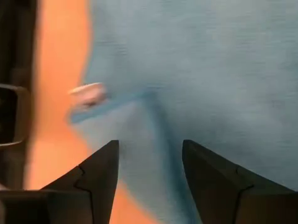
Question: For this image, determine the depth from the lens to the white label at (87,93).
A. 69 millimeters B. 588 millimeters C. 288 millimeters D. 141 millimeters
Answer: D

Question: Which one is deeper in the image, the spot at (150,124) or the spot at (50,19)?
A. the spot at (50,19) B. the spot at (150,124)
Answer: A

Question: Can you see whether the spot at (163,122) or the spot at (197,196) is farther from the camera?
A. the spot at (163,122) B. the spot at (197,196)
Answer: A

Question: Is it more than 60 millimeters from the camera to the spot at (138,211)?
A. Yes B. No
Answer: A

